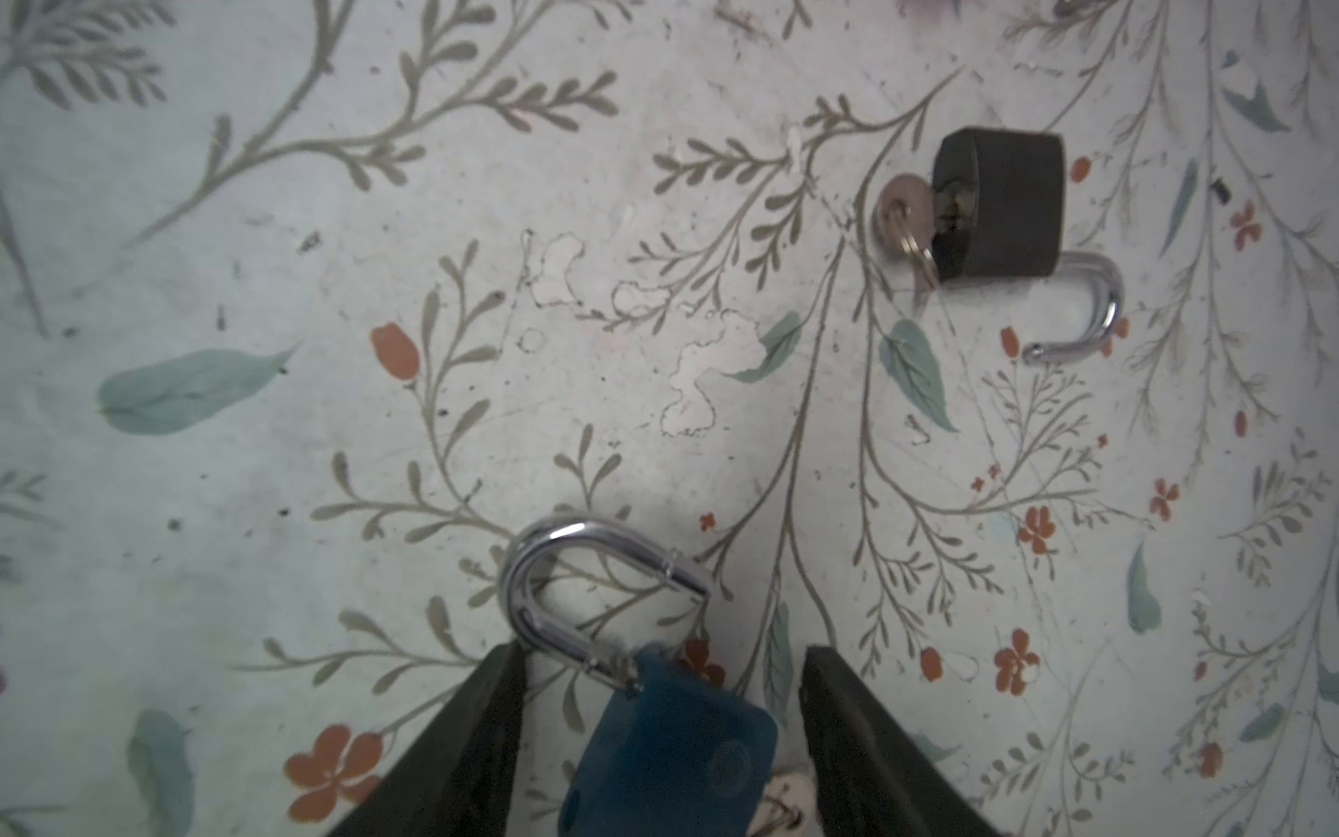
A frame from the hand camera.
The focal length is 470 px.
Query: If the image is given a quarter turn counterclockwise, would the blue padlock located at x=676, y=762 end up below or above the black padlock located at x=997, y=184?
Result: below
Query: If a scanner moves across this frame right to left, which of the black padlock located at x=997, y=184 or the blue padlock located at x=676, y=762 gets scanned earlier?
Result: the black padlock
